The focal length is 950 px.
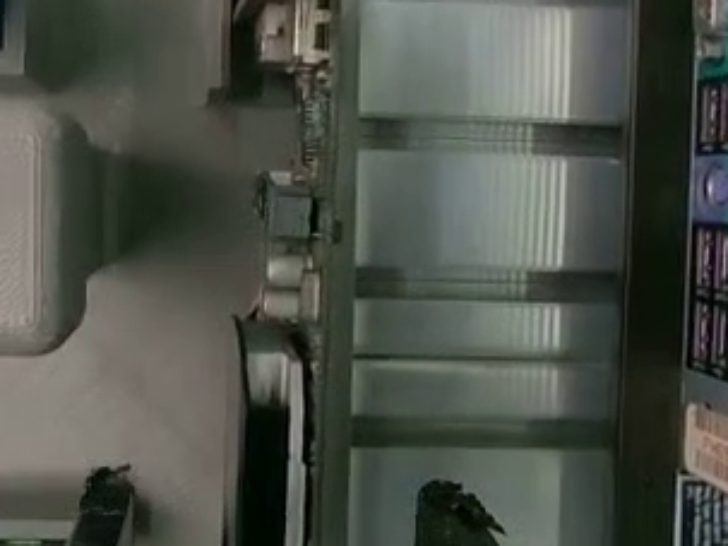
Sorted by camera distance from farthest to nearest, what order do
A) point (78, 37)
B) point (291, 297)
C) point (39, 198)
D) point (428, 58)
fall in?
point (428, 58) → point (78, 37) → point (291, 297) → point (39, 198)

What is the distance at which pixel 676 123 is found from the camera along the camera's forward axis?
0.248 m

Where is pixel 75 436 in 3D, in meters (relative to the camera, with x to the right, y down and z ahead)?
(-0.075, 0.043, 0.241)

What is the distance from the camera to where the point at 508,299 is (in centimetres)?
26.2

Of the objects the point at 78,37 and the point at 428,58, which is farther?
the point at 428,58

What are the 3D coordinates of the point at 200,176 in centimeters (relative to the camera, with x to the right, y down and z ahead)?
(-4.2, -2.5, 24.0)

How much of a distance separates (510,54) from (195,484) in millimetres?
141

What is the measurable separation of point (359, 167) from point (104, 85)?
2.76 inches

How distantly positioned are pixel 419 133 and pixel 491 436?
0.084m

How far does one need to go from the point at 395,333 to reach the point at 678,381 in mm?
72

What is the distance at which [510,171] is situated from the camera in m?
0.259

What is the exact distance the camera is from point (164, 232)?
0.788 ft

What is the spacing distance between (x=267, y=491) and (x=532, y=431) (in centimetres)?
11.2

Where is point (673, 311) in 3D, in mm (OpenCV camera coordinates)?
(77, 9, 252)

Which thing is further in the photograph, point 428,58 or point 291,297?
point 428,58

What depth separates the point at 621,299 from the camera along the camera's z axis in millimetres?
266

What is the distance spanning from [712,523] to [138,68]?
18.7 centimetres

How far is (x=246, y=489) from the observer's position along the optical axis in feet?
0.569

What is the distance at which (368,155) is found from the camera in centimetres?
25.3

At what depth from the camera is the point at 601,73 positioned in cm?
26.1

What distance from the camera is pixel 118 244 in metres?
0.239

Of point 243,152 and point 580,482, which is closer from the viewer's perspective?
point 243,152

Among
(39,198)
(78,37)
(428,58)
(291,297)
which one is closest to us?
(39,198)
